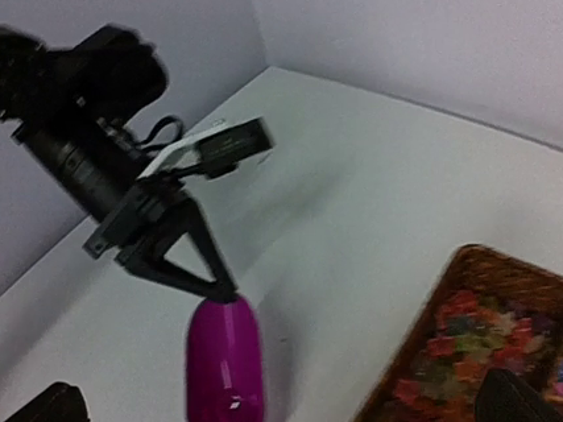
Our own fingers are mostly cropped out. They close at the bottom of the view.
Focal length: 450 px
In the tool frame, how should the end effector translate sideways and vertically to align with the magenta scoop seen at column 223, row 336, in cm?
3.8 centimeters to the left, then 17.6 centimeters down
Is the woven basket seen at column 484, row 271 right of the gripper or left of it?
right
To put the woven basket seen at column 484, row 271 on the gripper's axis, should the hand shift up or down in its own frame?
down
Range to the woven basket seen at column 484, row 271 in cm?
35.1 centimeters
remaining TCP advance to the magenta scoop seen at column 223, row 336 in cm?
19.6 centimeters
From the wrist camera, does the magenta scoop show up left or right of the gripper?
left
